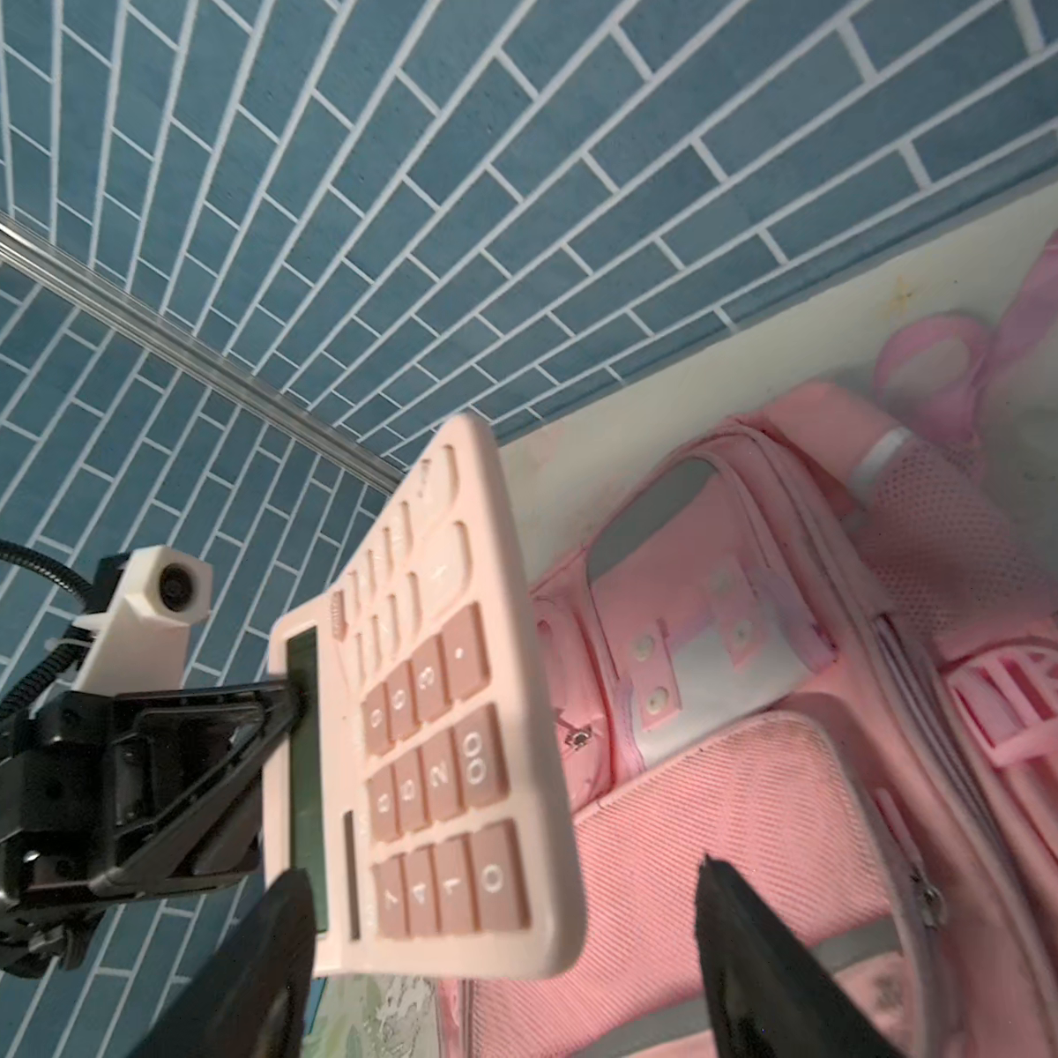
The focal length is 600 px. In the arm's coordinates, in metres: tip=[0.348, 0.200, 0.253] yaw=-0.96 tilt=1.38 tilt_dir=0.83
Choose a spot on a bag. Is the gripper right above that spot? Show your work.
Bag: at (842, 711)
Spot straight below the gripper: (564, 919)
Gap right in the picture ~ 0.015 m
Gap up in the picture ~ 0.101 m
Picture right, in the arm's axes = (cos(yaw), sin(yaw)) = (cos(-0.96), sin(-0.96)) = (0.574, -0.819)
Picture up, in the arm's axes = (-sin(yaw), cos(yaw)) = (0.819, 0.574)
Move = gap right * picture right + gap up * picture up = 0.015 * (0.574, -0.819) + 0.101 * (0.819, 0.574) = (0.091, 0.046) m
Target = tip + move = (0.348, 0.200) + (0.091, 0.046) = (0.439, 0.246) m
Length of the move = sqrt(0.091**2 + 0.046**2) = 0.102 m
Lined up (within 0.02 m)? 0.102 >= 0.02, so no
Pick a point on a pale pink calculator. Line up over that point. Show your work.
Pale pink calculator: at (413, 780)
Spot straight below the gripper: (564, 919)
Gap right in the picture ~ -0.040 m
Gap up in the picture ~ 0.038 m
Picture right, in the arm's axes = (cos(yaw), sin(yaw)) = (cos(-0.96), sin(-0.96)) = (0.574, -0.819)
Picture up, in the arm's axes = (-sin(yaw), cos(yaw)) = (0.819, 0.574)
Move = gap right * picture right + gap up * picture up = -0.040 * (0.574, -0.819) + 0.038 * (0.819, 0.574) = (0.008, 0.055) m
Target = tip + move = (0.348, 0.200) + (0.008, 0.055) = (0.356, 0.255) m
Length of the move = sqrt(0.008**2 + 0.055**2) = 0.056 m
Lined up before the move (within 0.02 m)? 0.056 >= 0.02, so no
